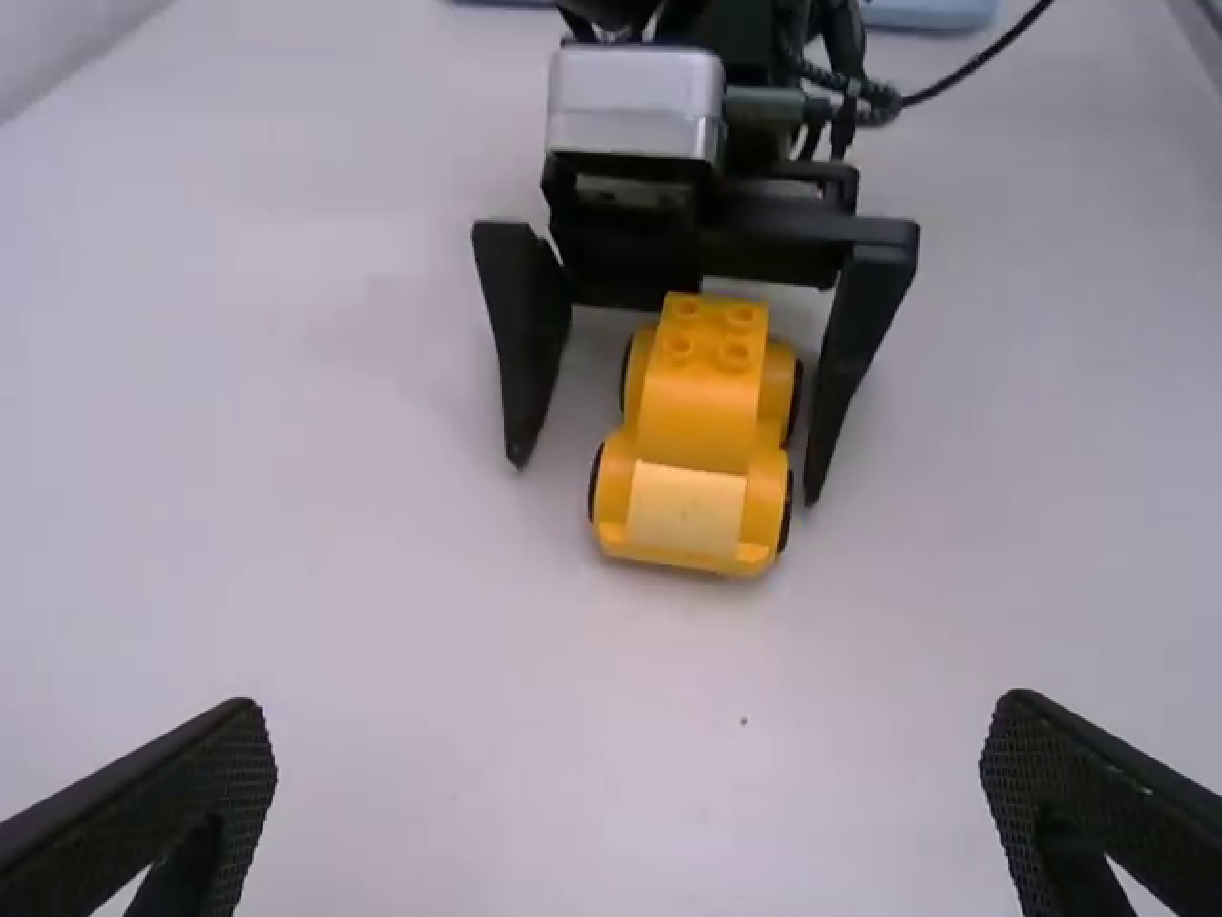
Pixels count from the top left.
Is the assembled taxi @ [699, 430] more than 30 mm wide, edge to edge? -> Yes.
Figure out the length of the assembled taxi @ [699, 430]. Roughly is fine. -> 83 mm.
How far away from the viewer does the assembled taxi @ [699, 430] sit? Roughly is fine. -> 206 mm.
